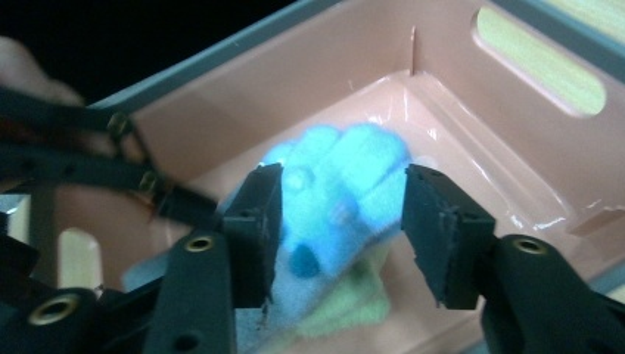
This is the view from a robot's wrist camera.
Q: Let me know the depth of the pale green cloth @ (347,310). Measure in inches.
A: 5
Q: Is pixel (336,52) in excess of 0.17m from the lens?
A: yes
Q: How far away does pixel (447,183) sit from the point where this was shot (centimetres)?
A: 9
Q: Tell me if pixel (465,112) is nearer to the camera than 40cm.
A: yes
